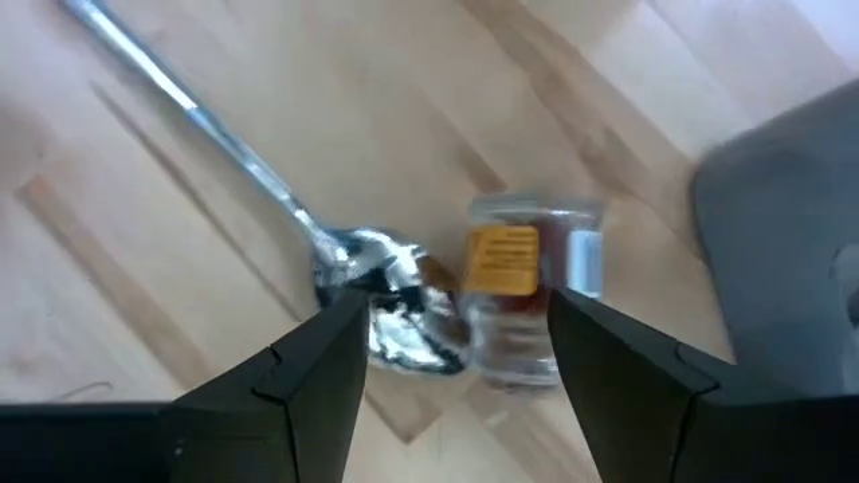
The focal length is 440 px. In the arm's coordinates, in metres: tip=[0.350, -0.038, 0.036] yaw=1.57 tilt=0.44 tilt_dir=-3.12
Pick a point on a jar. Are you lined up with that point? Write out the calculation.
Jar: at (534, 239)
Where the gripper would land: (464, 307)
Error right in the image ≈ 0.018 m
Error up in the image ≈ 0.019 m
Image right, in the arm's axes = (cos(yaw), sin(yaw)) = (cos(1.57), sin(1.57)) = (0.001, 1.000)
Image up, in the arm's axes = (-sin(yaw), cos(yaw)) = (-1.000, 0.001)
Move = error right · image right + error up · image up = 0.018 · (0.001, 1.000) + 0.019 · (-1.000, 0.001) = (-0.019, 0.018) m
New position = tip + move = (0.350, -0.038) + (-0.019, 0.018) = (0.331, -0.020) m
Length of the move = √((-0.019)² + 0.018²) = 0.026 m
Lined up (within 0.02 m)? 0.026 ≥ 0.02, so no
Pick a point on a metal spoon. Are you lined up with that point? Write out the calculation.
Metal spoon: at (365, 259)
Where the gripper would land: (464, 307)
Error right in the image ≈ -0.032 m
Error up in the image ≈ 0.014 m
Image right, in the arm's axes = (cos(yaw), sin(yaw)) = (cos(1.57), sin(1.57)) = (0.001, 1.000)
Image up, in the arm's axes = (-sin(yaw), cos(yaw)) = (-1.000, 0.001)
Move = error right · image right + error up · image up = -0.032 · (0.001, 1.000) + 0.014 · (-1.000, 0.001) = (-0.014, -0.032) m
New position = tip + move = (0.350, -0.038) + (-0.014, -0.032) = (0.336, -0.070) m
Length of the move = √((-0.014)² + (-0.032)²) = 0.035 m
Lined up (within 0.02 m)? 0.035 ≥ 0.02, so no
